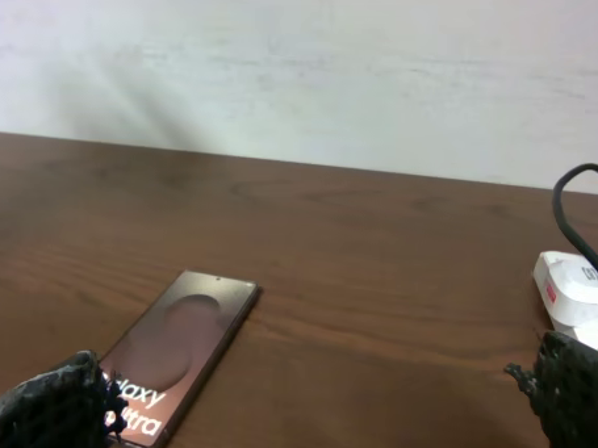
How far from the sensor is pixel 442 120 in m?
0.553

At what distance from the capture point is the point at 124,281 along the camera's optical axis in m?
0.393

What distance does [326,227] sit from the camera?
18.69 inches

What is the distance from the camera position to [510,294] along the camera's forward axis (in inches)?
14.71

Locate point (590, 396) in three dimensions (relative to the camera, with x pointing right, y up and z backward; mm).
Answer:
(52, -31, -74)

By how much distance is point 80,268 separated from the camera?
41.1cm

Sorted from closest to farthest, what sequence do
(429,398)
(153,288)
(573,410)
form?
(573,410), (429,398), (153,288)

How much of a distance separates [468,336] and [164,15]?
0.541m

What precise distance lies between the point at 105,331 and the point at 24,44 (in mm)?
536

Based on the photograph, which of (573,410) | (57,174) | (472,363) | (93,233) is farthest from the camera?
(57,174)

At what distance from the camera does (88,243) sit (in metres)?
0.447

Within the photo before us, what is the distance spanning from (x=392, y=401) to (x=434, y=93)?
1.310ft

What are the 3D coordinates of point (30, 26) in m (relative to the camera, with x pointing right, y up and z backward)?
(-0.392, 0.289, -0.629)

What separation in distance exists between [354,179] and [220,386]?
0.361 m

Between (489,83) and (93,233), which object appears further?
(489,83)

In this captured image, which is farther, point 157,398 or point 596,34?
point 596,34

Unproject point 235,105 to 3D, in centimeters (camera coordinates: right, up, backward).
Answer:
(-8.9, 16.9, -61.1)

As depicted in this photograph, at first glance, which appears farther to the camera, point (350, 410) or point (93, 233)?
point (93, 233)

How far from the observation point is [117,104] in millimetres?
657

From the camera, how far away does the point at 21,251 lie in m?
0.436

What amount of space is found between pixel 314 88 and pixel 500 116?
0.791 ft

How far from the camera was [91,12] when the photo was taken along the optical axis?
596 millimetres

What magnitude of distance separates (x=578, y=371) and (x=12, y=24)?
0.799 m
